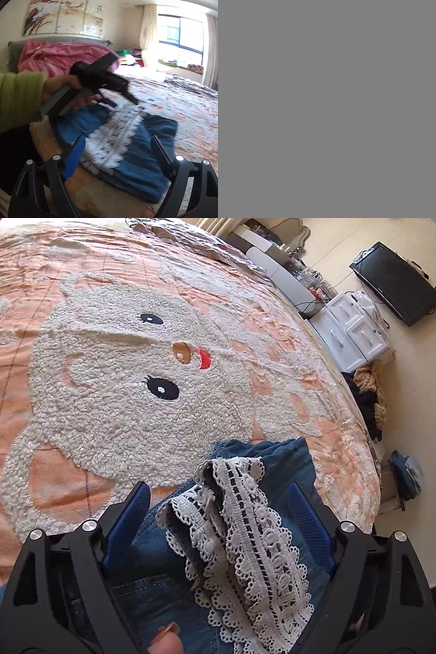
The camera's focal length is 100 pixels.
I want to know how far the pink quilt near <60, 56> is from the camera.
68.2 cm
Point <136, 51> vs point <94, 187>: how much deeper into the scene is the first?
226.9 cm
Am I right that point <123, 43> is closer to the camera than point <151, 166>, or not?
nope
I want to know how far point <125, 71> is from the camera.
124.7 cm
